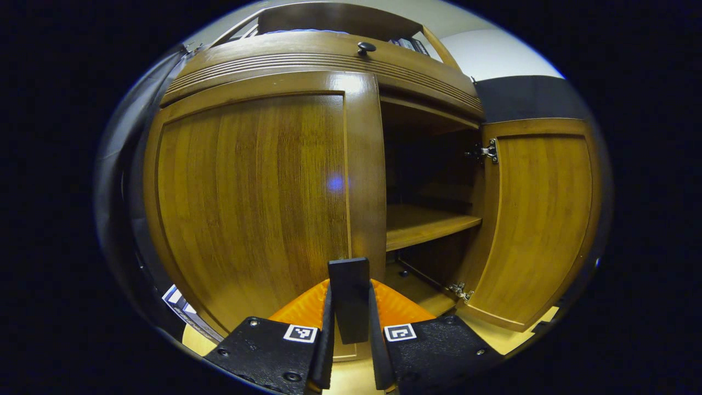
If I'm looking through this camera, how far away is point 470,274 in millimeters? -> 305 millimetres.
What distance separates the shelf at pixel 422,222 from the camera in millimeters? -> 297 millimetres.
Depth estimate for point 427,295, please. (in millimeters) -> 397 millimetres.
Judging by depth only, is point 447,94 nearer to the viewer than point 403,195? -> Yes.
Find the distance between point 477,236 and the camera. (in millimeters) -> 292 millimetres.
